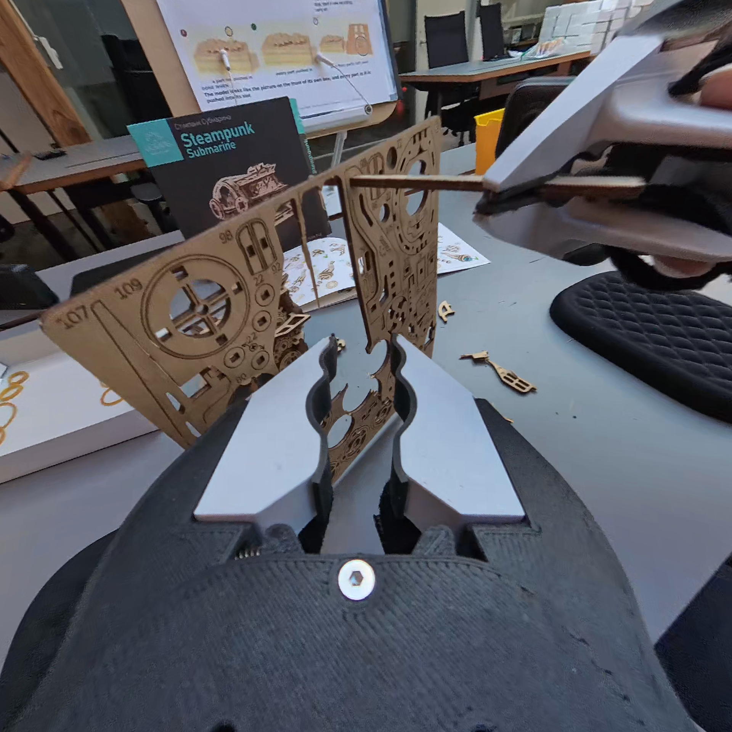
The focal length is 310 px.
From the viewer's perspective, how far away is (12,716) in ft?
0.46

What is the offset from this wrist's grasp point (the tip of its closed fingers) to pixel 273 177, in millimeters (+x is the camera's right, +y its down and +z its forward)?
(-123, -239, 259)

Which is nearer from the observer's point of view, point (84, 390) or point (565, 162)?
point (565, 162)

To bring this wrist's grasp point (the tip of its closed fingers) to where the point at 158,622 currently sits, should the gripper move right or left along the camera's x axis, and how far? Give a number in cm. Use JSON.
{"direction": "left", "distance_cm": 3.0}

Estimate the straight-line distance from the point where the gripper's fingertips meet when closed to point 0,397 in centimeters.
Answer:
40.4

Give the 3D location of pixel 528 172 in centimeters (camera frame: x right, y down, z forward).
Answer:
(4.2, -5.0, 7.9)

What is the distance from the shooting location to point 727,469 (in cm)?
20.1

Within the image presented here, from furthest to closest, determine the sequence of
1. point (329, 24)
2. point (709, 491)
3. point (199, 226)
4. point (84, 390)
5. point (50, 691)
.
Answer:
point (329, 24) → point (199, 226) → point (84, 390) → point (709, 491) → point (50, 691)

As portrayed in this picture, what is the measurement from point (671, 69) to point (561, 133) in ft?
0.15

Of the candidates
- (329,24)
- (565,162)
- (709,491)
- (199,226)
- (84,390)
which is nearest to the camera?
(565,162)

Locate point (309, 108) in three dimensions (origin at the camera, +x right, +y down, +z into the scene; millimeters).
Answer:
(-82, -371, 443)

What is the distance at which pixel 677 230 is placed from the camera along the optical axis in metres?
0.09

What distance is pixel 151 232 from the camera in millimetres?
2481

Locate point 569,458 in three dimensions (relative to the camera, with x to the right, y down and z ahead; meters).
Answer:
(0.143, 0.065, 0.216)

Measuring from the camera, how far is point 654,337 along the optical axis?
10.23 inches

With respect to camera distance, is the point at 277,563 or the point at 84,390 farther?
the point at 84,390

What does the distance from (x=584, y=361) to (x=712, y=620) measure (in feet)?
0.77

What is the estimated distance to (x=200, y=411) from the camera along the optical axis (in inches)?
4.09

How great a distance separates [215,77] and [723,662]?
0.78 metres

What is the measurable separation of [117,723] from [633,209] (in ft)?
0.55

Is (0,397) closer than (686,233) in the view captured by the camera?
No

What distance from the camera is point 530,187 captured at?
0.275ft

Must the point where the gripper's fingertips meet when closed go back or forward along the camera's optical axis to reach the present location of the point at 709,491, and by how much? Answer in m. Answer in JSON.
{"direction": "forward", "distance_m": 0.040}

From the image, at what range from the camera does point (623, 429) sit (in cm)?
22.7

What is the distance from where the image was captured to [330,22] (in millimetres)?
426

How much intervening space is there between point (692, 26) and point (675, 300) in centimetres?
28.7

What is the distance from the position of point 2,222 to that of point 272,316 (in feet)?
6.87
